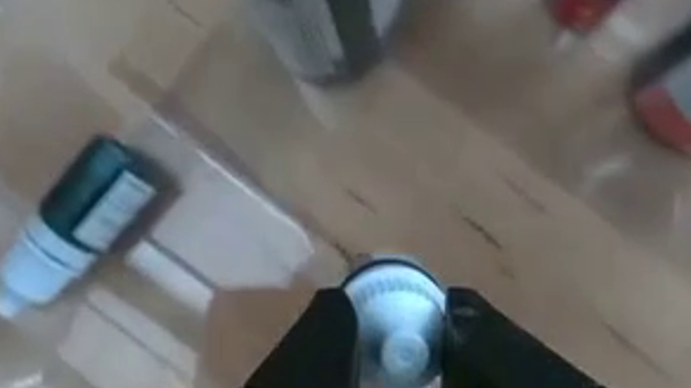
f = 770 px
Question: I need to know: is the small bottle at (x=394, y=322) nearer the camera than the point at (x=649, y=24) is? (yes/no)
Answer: yes

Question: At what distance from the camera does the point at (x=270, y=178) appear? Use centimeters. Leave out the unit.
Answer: 19.9

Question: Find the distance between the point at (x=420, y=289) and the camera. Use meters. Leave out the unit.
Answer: 0.117

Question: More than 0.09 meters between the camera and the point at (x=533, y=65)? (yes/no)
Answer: yes

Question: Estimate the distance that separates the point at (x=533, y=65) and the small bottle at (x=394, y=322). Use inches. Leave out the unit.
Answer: 4.2

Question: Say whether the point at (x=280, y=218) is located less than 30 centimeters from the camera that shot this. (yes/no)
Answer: yes

